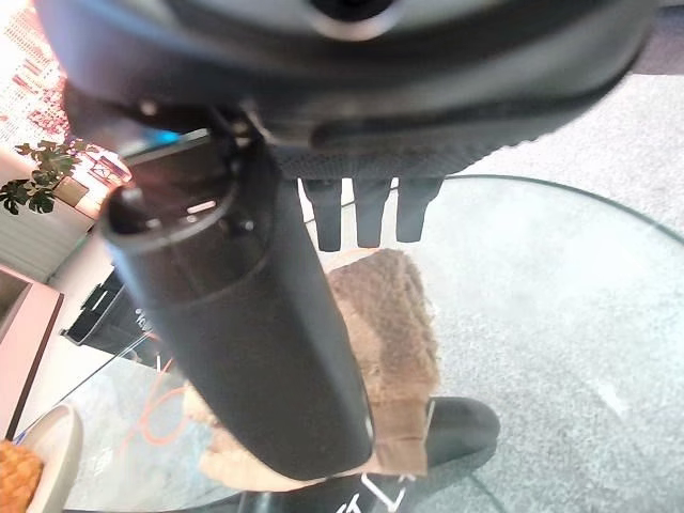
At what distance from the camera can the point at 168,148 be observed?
5.2cm

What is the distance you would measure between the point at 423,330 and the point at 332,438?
0.089 metres

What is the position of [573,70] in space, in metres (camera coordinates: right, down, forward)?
(0.035, -0.029, 0.047)

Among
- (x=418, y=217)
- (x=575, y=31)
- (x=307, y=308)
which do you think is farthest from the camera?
(x=418, y=217)

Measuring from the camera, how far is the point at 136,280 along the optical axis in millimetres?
53

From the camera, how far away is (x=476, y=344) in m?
0.528

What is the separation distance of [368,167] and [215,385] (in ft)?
0.180

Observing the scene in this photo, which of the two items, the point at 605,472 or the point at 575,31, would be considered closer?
the point at 575,31

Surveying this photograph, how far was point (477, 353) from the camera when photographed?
1.707 ft

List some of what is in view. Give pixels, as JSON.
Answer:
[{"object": "brown cloth", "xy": [390, 320]}]

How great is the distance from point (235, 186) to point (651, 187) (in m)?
0.697

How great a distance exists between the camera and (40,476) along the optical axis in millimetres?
286

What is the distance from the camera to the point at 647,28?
0.045 m

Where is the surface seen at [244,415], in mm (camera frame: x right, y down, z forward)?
(-21, 33, 71)

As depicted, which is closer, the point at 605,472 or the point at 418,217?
the point at 418,217

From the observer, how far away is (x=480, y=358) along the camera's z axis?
1.683 ft

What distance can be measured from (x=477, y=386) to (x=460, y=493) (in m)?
0.145

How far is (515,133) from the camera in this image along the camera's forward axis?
0.187 ft
